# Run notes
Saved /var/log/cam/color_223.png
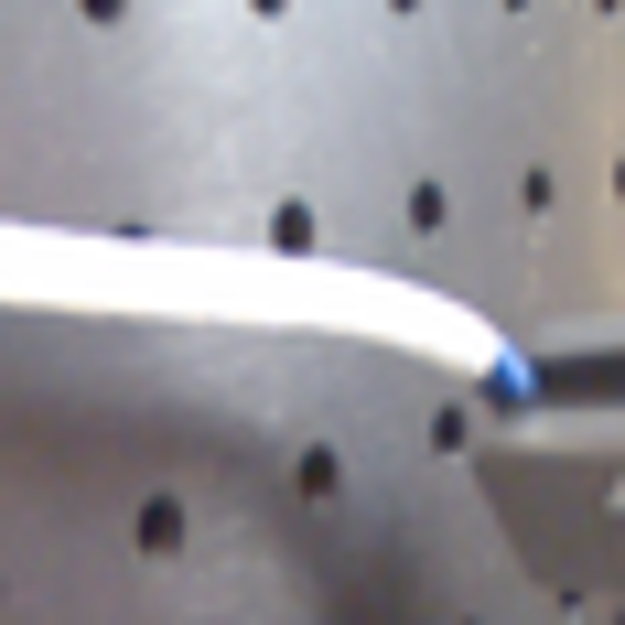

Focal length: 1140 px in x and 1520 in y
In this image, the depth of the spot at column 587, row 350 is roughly 13 cm.
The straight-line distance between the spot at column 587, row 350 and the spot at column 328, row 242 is 4 cm.
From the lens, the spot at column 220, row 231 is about 15 cm away.
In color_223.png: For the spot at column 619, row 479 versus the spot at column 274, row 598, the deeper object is the spot at column 274, row 598.
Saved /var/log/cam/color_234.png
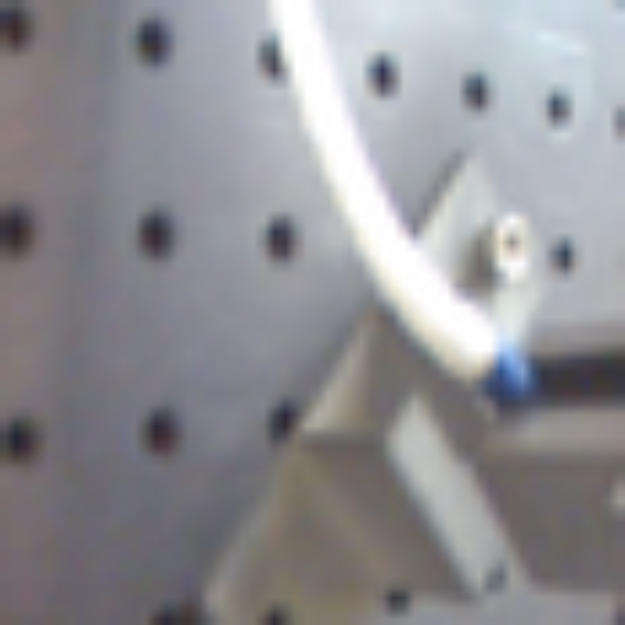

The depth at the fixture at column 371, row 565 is 21 cm.
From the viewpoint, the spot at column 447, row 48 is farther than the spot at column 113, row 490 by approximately 5 cm.
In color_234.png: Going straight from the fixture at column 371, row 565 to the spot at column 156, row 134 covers 7 cm.
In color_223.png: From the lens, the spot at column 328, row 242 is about 16 cm away.
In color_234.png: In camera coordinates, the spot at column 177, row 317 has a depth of 19 cm.
